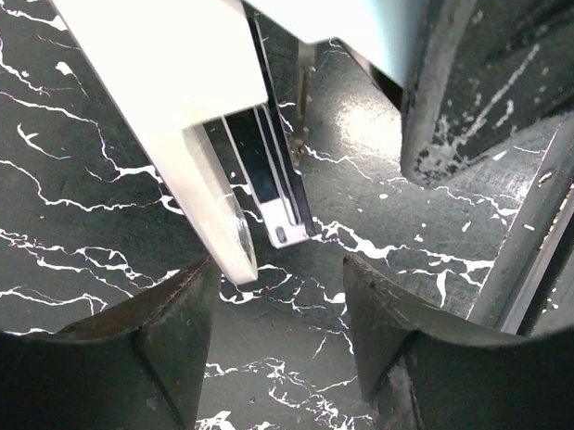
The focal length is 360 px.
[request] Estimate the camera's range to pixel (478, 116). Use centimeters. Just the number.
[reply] 7.3
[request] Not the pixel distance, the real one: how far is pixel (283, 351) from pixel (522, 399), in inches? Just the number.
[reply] 7.1
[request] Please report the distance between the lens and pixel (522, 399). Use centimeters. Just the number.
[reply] 4.5
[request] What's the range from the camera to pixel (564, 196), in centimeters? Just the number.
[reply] 21.6
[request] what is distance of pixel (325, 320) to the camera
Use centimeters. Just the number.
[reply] 21.2
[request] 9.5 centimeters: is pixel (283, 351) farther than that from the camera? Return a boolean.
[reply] true
